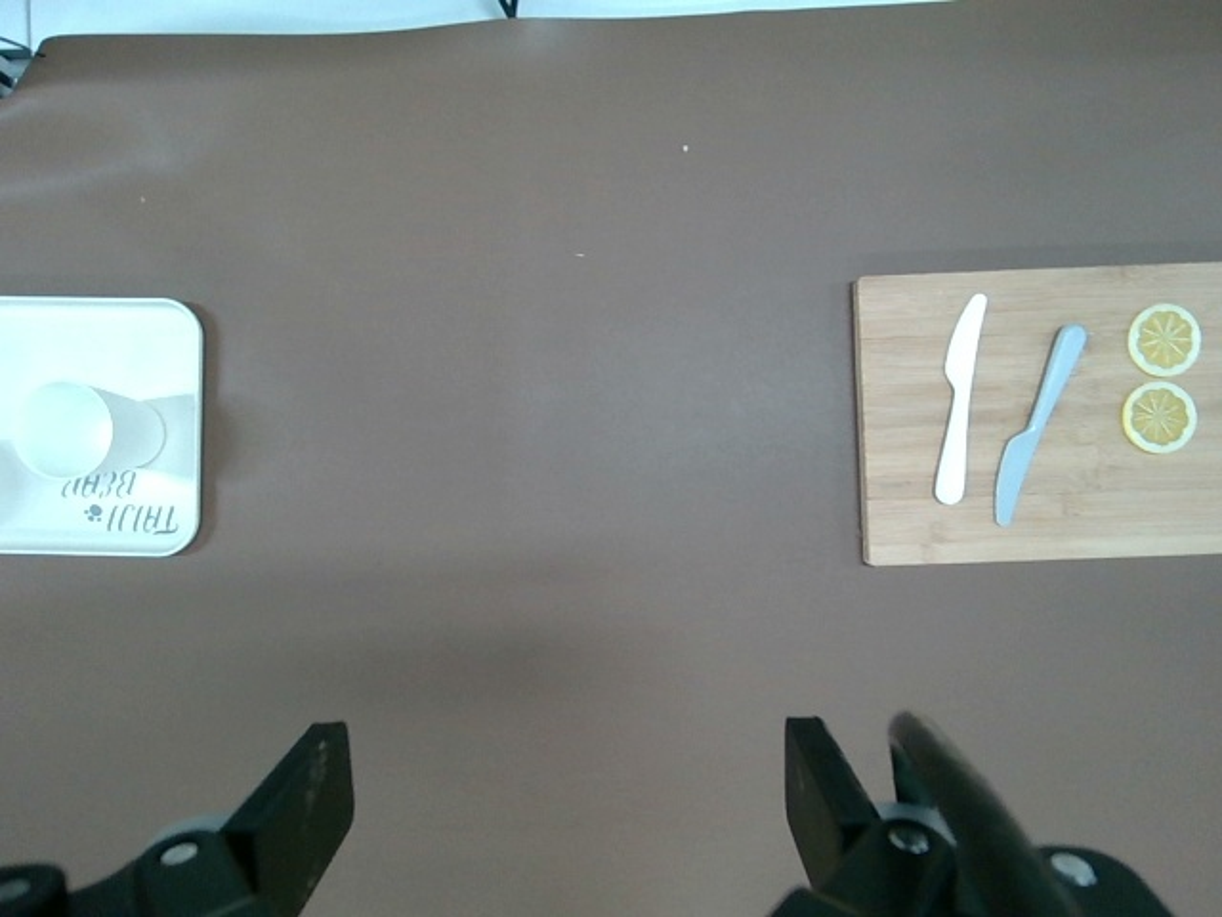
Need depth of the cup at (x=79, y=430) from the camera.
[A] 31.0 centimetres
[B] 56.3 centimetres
B
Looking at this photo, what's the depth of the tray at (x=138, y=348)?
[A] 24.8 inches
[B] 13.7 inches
A
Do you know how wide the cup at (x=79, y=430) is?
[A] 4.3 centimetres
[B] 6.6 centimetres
B
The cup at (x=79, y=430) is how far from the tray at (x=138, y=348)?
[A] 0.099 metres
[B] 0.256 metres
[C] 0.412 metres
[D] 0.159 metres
A
